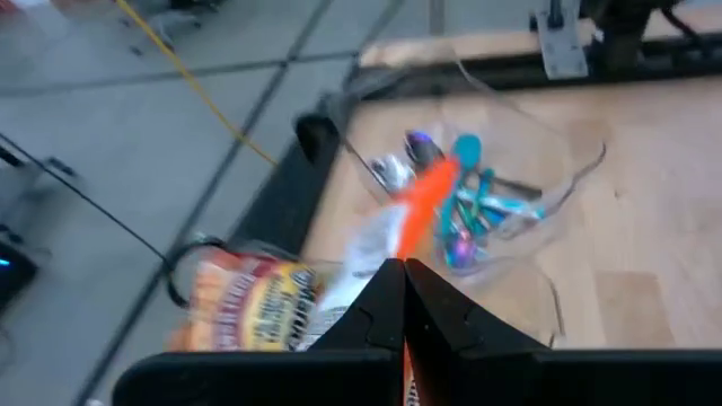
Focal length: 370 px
- How far back is point (153, 70) relative to point (534, 364), as seen by the camera?
- 3.05m.
- Point (108, 288) or point (370, 32): which one is nearer the camera?
- Point (108, 288).
- Judging by depth only, is point (137, 319) nearer to the viewer than point (314, 174)? (yes/no)
- No.
- From where this photo was taken, how far away is point (87, 18)?
- 4.51m.
- How far would I have to move to get from point (87, 18) to point (153, 70) in a straight line?
- 2.48m.
